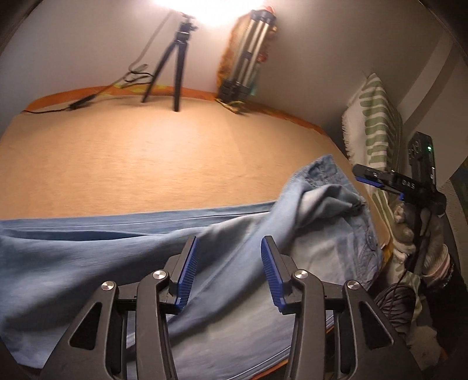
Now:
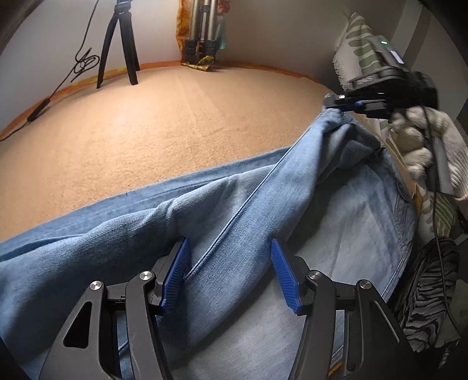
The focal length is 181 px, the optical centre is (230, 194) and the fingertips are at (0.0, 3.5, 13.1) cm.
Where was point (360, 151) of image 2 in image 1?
[339, 206]
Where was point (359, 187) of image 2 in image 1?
[333, 233]
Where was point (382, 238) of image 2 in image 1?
[342, 273]
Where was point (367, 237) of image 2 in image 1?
[330, 270]
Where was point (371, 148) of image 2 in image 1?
[350, 204]
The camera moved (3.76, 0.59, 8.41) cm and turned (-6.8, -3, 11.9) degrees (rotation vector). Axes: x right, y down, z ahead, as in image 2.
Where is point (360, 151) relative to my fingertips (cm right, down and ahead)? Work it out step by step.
In image 1: (339, 206)
Lens distortion: too large to triangulate
Estimated depth: about 20.0 cm
Right of the camera: about 18.3 cm
Down from the camera: about -6.0 cm
Offset = (right, down, depth) - fingertips = (18.3, -6.0, 20.0) - (0.0, 3.5, 13.1) = (18.3, -9.5, 6.9) cm
Between the fingers? no
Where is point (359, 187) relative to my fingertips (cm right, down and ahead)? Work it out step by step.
In image 1: (333, 233)
Lens distortion: too large to triangulate
Estimated depth: about 19.8 cm
Right of the camera: about 17.4 cm
Down from the camera: about -1.0 cm
Offset = (right, down, depth) - fingertips = (17.4, -1.0, 19.8) - (0.0, 3.5, 13.1) = (17.4, -4.5, 6.7) cm
Between the fingers? no
